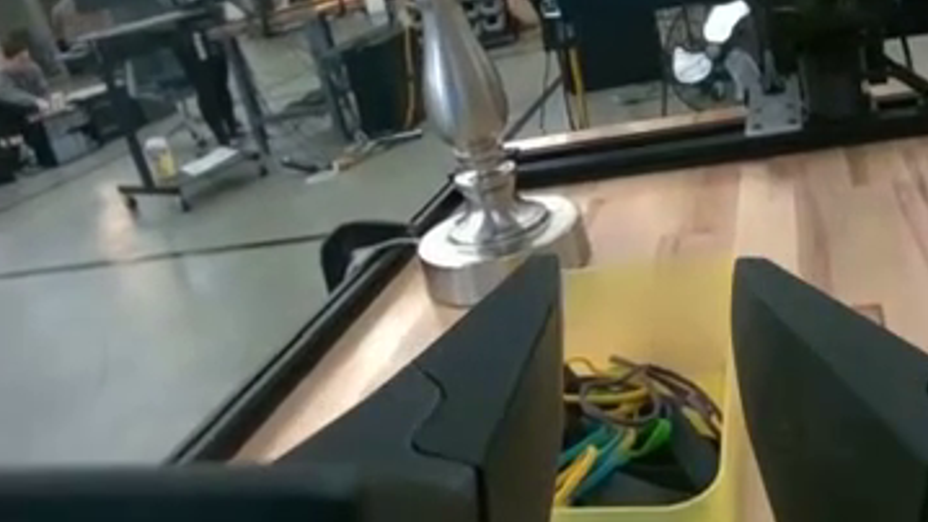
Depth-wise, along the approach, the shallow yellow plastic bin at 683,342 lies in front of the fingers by 21.1 centimeters.
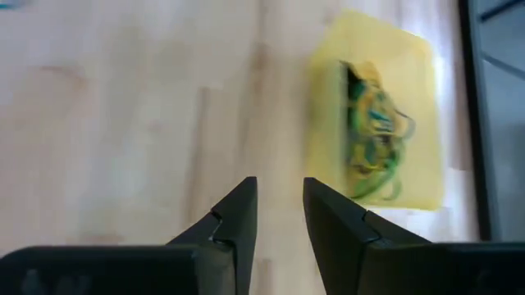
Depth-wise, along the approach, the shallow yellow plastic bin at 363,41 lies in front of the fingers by 20.6 centimeters.
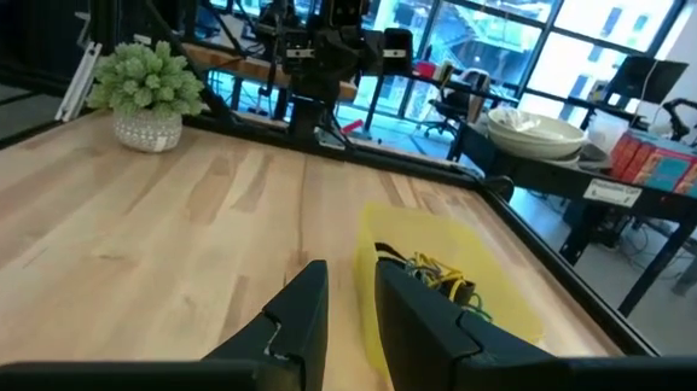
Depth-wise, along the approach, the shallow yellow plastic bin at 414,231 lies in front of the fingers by 30.8 centimeters.
